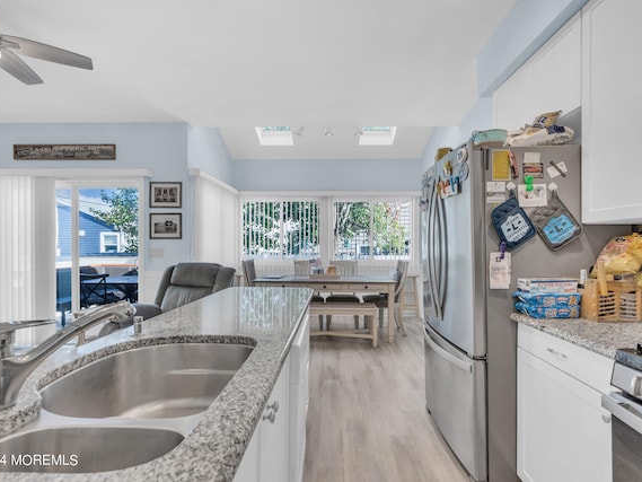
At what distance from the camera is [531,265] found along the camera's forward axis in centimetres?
171

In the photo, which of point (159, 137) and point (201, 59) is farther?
point (159, 137)

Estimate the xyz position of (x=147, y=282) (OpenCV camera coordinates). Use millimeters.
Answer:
(-2043, 491, 4111)

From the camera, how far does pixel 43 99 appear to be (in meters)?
3.77

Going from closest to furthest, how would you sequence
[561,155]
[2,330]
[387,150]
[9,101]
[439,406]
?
[2,330] < [561,155] < [439,406] < [9,101] < [387,150]

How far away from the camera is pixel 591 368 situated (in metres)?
1.22

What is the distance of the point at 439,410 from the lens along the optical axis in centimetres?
217

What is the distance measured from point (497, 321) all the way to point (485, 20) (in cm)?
218

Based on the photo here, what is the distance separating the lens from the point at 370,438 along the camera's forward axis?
2.18 m

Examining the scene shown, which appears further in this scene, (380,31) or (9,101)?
(9,101)

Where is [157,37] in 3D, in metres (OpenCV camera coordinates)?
(-1.32, -1.64, 2.82)

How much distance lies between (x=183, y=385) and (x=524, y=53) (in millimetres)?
2587

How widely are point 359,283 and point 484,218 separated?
2715 mm

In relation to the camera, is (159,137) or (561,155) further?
(159,137)

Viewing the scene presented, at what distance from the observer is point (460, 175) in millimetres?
1823

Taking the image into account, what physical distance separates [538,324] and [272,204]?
199 inches

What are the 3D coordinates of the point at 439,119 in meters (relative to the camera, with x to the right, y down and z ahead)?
(1.39, -1.43, 4.03)

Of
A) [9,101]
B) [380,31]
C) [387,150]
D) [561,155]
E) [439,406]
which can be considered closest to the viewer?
[561,155]

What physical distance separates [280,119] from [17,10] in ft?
7.59

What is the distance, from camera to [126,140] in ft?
13.6

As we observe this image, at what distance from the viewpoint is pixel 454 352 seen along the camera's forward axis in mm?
1924

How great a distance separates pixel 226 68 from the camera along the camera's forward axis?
318 centimetres

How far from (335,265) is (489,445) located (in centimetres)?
385
